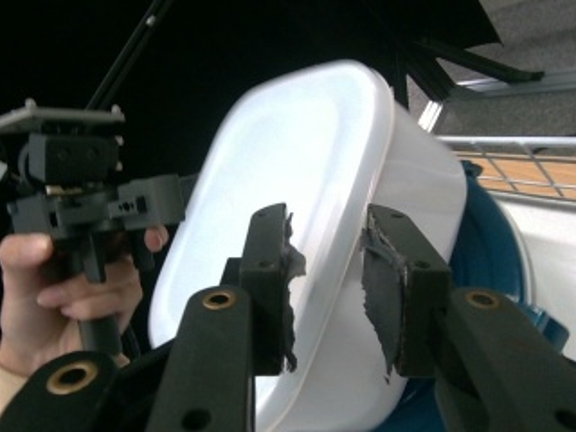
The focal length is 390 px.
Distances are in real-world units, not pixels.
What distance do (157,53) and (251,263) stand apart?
114.9 cm

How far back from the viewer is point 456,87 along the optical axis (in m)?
1.512

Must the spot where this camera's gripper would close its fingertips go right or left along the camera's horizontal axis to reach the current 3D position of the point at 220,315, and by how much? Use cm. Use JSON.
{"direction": "left", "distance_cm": 2.2}

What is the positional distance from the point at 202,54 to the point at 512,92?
3.349 ft

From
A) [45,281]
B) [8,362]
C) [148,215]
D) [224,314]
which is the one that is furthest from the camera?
[8,362]

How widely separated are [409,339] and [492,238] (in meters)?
0.092

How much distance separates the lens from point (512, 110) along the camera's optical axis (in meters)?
1.277

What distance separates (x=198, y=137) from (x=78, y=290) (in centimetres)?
100.7

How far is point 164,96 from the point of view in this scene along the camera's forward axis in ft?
3.639

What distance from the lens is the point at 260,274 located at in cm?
7.6

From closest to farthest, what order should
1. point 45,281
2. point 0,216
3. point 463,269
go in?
point 463,269 → point 45,281 → point 0,216

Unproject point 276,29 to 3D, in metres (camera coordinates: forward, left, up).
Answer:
(1.230, 0.036, 0.588)

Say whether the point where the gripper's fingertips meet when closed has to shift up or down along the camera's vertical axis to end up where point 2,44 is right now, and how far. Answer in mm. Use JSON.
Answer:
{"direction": "up", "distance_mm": 398}

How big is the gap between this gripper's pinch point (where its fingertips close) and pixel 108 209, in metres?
0.136

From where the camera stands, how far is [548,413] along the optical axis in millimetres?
45

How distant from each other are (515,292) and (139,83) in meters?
1.121

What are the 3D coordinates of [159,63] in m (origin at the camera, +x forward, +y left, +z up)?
(1.081, 0.355, 0.420)

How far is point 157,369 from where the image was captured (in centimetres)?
6.4

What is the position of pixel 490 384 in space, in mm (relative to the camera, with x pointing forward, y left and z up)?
(52, -27, -23)

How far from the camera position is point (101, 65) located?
3.301 feet

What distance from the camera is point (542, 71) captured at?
3.948ft

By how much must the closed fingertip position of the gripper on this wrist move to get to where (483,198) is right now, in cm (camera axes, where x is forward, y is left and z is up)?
(4.4, -6.8, 1.3)

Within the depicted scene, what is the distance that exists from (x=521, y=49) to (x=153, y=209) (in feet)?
5.071

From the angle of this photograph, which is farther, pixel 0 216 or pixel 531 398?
pixel 0 216

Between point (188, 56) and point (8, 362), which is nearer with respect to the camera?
point (8, 362)

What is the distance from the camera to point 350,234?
10.7 cm
